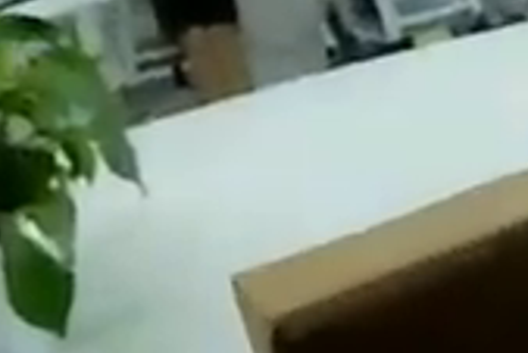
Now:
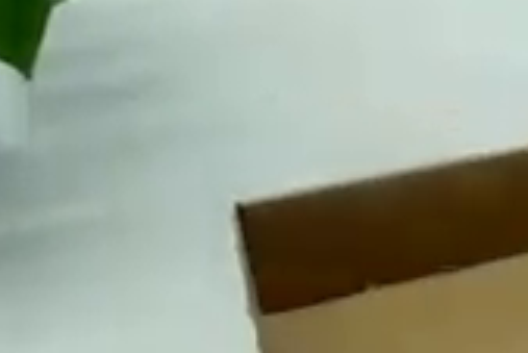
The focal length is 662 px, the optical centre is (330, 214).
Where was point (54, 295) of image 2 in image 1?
out of view
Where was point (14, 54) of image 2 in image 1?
[50, 323]
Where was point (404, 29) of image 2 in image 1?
[351, 223]
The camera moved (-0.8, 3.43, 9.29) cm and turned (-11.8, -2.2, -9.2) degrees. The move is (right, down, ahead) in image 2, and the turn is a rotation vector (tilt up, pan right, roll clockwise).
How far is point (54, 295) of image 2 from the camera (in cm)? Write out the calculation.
Same point in image 1: out of view, so can't triangulate
Depth by eye: about 30.0 cm
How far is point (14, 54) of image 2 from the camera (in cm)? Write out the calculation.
Same point in image 1: (50, 323)
Lens distortion: too large to triangulate
Depth by eye: about 26.3 cm
